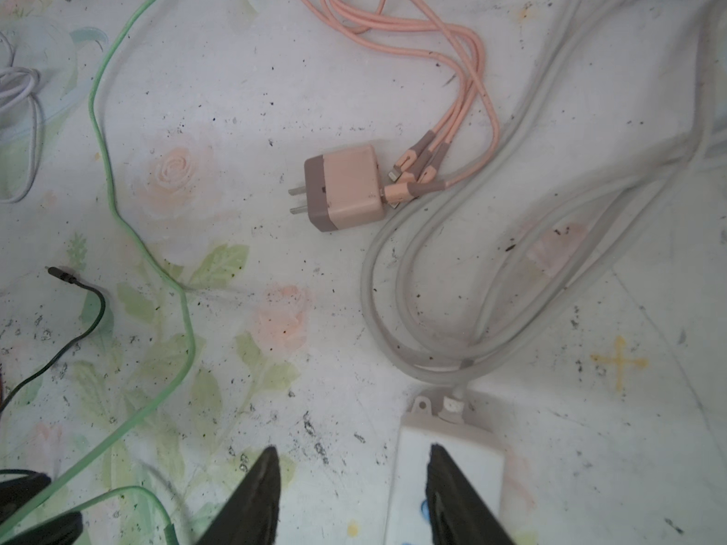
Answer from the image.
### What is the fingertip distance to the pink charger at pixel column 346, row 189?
roughly 141mm

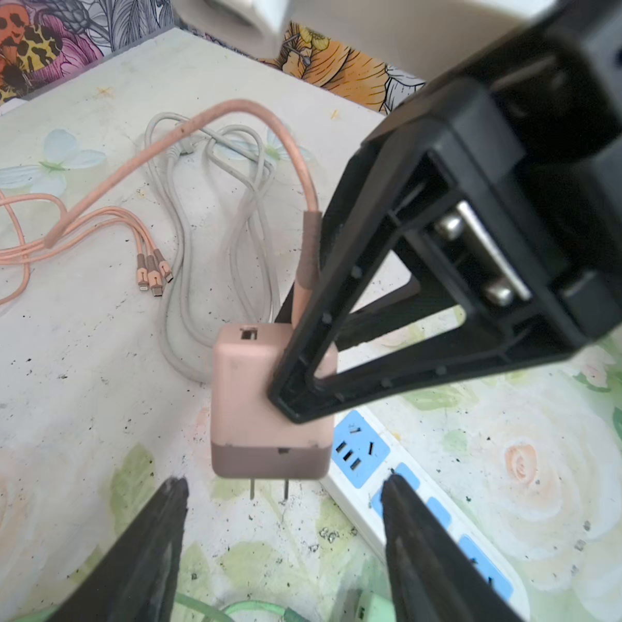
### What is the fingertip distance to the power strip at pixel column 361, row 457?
roughly 146mm

